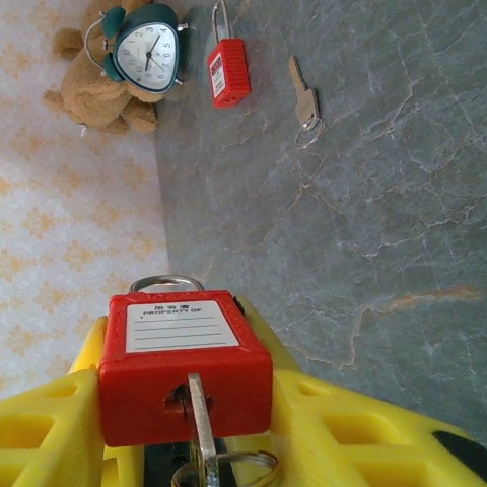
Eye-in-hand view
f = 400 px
Prompt: Would it be wrong to deny that the green alarm clock at [141, 60] is to the right of the red padlock at [227, 60], from the camera's perspective?
Response: No.

Prompt: A point one quarter of the way from the red padlock at [227, 60] toward the key at [306, 96] lies on which side of the red padlock at [227, 60], left or right?
Response: Right.

Prompt: Trimming the picture from its left side, which would disappear sooner: the green alarm clock at [141, 60] or the key at [306, 96]?
Response: The green alarm clock.

